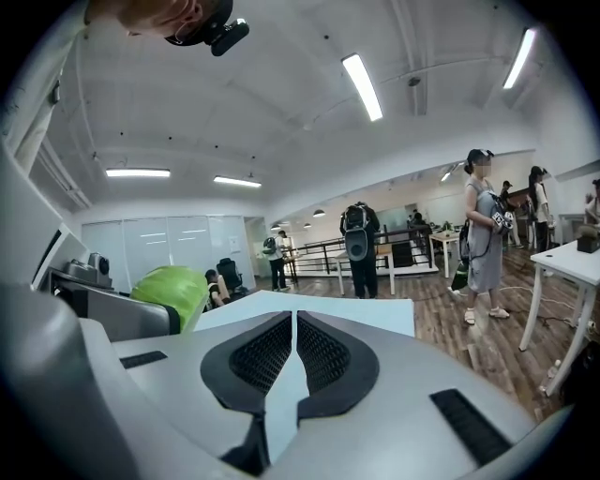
the surface at column 388, row 161 distance to camera: 2.50 meters
camera proximity the surface at column 352, row 286 vs the surface at column 423, row 289: the surface at column 423, row 289
distance between the surface at column 184, row 195 and the surface at column 352, row 286: 4.57 meters
the surface at column 201, row 269 z distance from camera: 3.06 meters
the surface at column 184, row 195 minus the surface at column 414, row 309 depth: 1.57 meters
